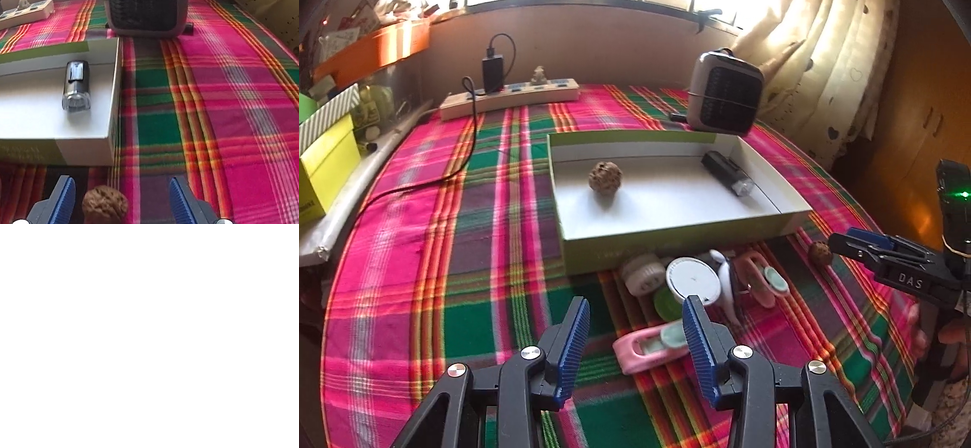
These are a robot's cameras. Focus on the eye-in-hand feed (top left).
which farther the black flashlight near (76, 88) or the shallow white-and-green cardboard box near (85, 150) = black flashlight
the black flashlight near (76, 88) width (centimetres) = 2.5
the wrinkly brown walnut near (105, 206) distance from lens (centimetres) = 13.1
